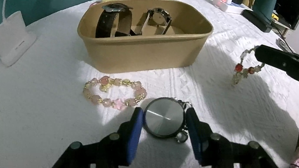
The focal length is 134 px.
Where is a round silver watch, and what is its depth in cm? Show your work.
Location: (163, 117)
Edges: (165, 139), (166, 97)
Apparent size = sqrt((166 - 165)^2 + (139 - 97)^2) = 42 px
Actual size ≈ 3.9 cm
Distance = focal length * actual size / apparent size = 134 * 3.9 / 42 = 12.4 cm
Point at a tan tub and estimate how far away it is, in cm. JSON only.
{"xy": [143, 57], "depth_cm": 14.5}
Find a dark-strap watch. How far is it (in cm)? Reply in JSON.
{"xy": [113, 20], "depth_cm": 12.6}
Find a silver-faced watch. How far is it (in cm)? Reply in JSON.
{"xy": [159, 17], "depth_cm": 20.6}
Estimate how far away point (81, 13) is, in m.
0.26
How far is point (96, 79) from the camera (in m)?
0.15
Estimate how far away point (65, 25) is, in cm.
21.9
